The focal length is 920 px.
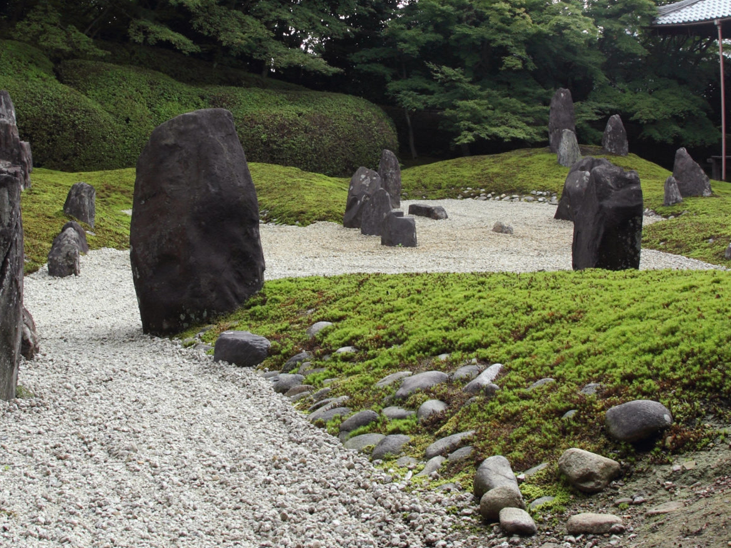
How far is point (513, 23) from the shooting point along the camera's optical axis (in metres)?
26.6

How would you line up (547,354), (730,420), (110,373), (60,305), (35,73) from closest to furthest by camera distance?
(730,420) → (547,354) → (110,373) → (60,305) → (35,73)

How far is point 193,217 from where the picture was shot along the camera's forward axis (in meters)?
7.67

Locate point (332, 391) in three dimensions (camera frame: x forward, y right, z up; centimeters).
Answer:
(569, -20, -73)

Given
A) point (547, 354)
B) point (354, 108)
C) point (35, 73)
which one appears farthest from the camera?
point (354, 108)

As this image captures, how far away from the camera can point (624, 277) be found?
7.09 m

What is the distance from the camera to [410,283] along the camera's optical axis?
8023 mm

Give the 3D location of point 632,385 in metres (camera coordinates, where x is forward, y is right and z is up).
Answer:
(4.41, 1.28, -0.53)

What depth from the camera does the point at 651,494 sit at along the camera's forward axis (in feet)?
12.0

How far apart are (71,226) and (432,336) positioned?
704 cm

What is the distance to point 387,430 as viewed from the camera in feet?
16.0

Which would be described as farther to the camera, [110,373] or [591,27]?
[591,27]

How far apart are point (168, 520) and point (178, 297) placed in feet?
13.0

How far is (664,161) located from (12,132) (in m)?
21.8

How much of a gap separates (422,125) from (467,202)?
1115 cm

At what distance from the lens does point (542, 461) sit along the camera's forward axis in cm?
410

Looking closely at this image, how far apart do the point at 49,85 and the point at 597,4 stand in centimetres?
1590

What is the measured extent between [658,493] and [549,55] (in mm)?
26074

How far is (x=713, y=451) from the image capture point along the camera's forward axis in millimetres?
3858

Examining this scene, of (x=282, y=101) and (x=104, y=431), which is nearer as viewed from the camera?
(x=104, y=431)

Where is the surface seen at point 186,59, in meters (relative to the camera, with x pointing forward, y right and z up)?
(26.93, -5.24, 6.29)

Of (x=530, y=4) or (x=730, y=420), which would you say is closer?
(x=730, y=420)

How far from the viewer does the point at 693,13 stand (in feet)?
75.8
